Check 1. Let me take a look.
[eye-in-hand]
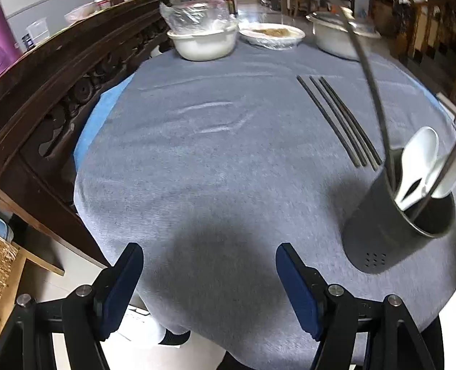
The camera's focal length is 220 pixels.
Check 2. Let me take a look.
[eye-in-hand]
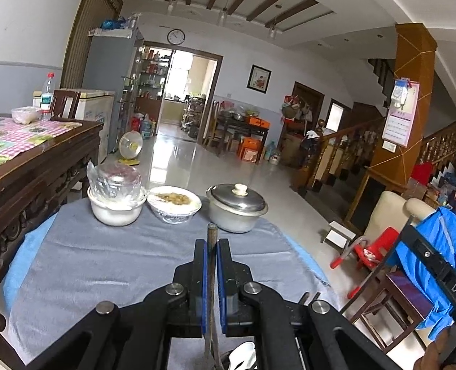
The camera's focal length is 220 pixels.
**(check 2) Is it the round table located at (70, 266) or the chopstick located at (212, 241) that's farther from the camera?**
the round table

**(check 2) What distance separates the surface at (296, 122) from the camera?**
around 205.0 inches

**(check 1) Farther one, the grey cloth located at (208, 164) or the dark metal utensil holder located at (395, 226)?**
the grey cloth

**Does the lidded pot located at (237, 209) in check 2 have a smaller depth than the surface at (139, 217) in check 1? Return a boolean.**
false

